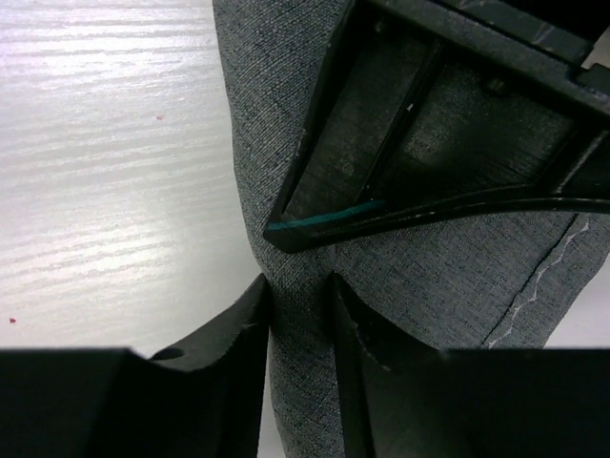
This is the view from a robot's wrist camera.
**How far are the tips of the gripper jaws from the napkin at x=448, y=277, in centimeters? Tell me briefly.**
The napkin at x=448, y=277 is located 7.4 cm from the end effector's fingertips.

